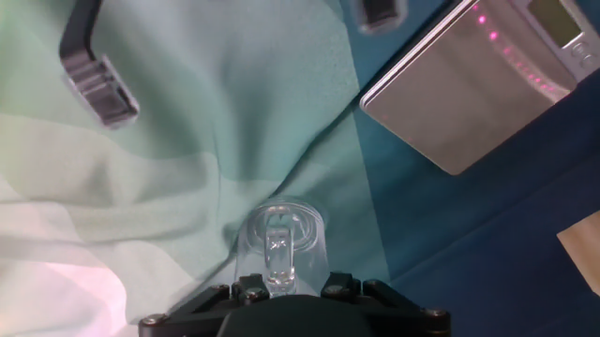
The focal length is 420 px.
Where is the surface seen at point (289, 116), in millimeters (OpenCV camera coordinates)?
(-9, -33, 285)

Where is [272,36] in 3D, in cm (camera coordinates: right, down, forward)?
(-1.8, -7.7, 25.5)

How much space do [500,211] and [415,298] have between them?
5.56 inches

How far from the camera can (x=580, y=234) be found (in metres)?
0.385

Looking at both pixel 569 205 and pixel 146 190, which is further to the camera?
pixel 569 205

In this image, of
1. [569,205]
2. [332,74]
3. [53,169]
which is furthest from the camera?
[569,205]

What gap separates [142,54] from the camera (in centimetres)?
25.8

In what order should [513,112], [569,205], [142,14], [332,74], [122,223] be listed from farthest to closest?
[569,205] → [122,223] → [513,112] → [332,74] → [142,14]

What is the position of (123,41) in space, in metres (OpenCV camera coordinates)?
(-0.106, -0.073, 0.251)

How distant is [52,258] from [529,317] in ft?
1.670

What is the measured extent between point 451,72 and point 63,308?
1.393 ft

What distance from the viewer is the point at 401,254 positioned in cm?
40.4

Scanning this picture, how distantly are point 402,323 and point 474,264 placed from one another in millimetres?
339

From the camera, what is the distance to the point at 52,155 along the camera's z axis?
30.5 cm

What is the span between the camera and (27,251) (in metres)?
0.372

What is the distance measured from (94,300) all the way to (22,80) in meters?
0.248

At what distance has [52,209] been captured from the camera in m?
0.337

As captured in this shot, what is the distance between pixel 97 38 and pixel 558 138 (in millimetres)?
326

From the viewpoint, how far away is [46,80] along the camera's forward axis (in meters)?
0.268

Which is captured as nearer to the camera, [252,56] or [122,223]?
[252,56]

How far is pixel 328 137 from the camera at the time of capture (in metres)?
0.309

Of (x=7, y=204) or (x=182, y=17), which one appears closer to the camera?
(x=182, y=17)

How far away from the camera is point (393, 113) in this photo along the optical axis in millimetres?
287
